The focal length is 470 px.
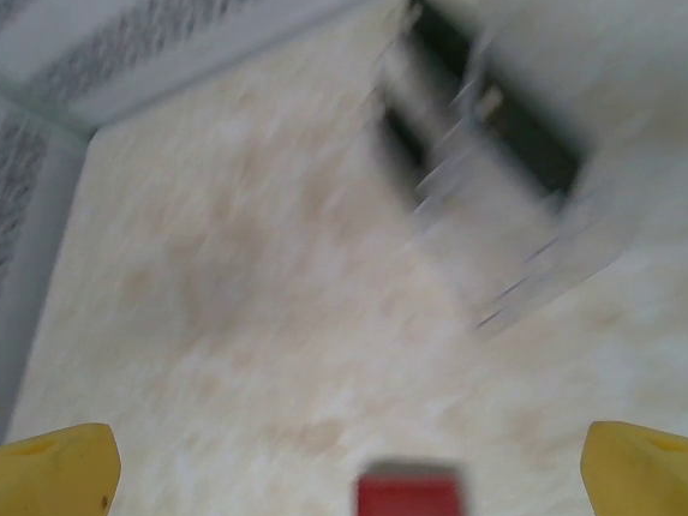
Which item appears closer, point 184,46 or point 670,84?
point 670,84

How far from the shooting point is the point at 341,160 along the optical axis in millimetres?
444

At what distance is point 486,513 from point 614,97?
0.284m

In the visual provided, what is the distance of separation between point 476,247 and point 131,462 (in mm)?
397

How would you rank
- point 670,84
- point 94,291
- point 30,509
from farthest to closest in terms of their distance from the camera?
point 94,291 → point 670,84 → point 30,509

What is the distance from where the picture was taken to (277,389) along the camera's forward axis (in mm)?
397

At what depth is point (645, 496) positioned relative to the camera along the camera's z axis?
7.4 centimetres

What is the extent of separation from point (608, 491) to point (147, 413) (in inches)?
19.02

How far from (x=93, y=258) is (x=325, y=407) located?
1.463 ft

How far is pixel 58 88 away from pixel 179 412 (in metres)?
0.578

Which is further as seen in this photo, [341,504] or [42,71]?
[42,71]

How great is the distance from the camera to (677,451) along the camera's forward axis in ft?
0.243

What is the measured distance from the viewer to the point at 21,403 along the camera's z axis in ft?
2.054

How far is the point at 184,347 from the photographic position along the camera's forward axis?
1.577 ft

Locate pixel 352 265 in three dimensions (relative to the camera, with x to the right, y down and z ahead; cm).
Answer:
(0.7, 0.7, 39.7)

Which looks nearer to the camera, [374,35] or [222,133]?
[374,35]

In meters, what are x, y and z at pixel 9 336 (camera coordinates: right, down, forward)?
(-0.493, 0.116, 0.689)

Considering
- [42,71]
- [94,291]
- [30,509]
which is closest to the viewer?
[30,509]

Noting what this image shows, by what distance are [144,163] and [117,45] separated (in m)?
0.163

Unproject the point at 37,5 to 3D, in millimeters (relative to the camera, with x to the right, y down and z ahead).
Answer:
(-380, -313, 589)

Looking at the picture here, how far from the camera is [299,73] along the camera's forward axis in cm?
52.1

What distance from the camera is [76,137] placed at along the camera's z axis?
805 mm

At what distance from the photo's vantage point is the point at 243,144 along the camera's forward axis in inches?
21.17
